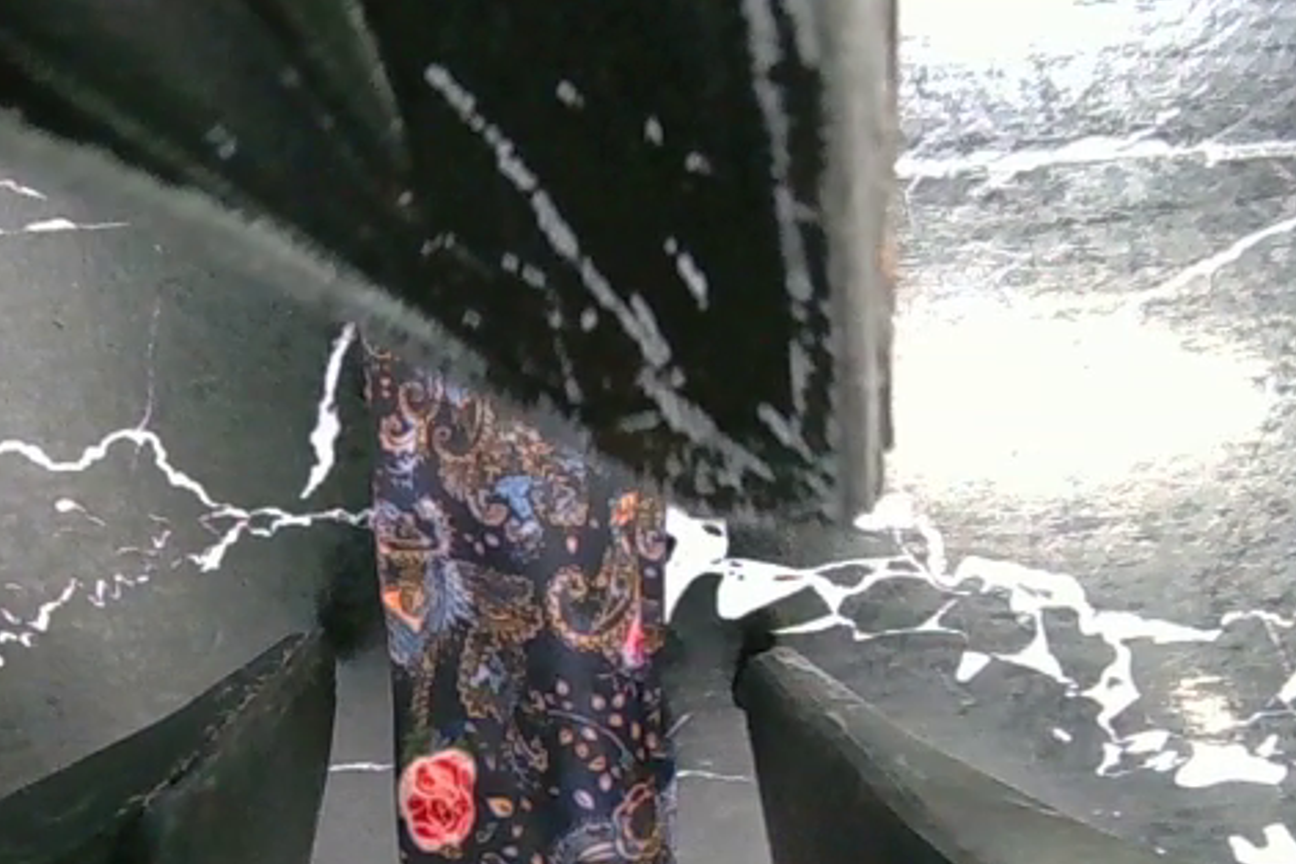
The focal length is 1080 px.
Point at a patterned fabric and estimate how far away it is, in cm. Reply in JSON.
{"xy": [521, 562], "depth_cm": 12.8}
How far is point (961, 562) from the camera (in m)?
0.14
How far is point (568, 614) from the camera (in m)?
0.13
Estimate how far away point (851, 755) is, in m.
0.10
